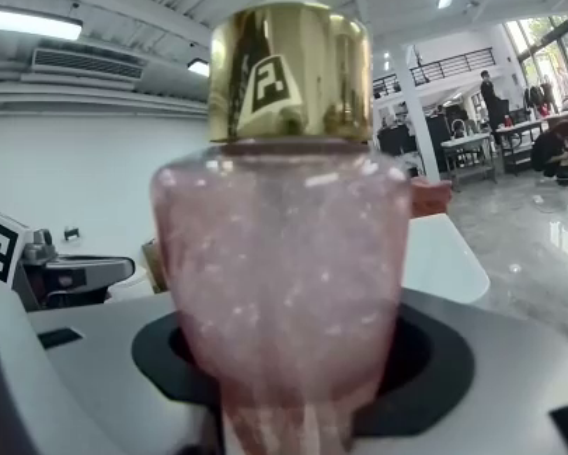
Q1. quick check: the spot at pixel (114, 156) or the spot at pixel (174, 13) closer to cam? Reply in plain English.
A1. the spot at pixel (174, 13)

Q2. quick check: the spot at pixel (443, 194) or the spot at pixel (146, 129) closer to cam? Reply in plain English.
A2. the spot at pixel (443, 194)

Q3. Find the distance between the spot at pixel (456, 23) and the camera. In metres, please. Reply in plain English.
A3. About 1.73 meters.

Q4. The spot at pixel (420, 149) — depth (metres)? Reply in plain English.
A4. 2.88 meters from the camera.

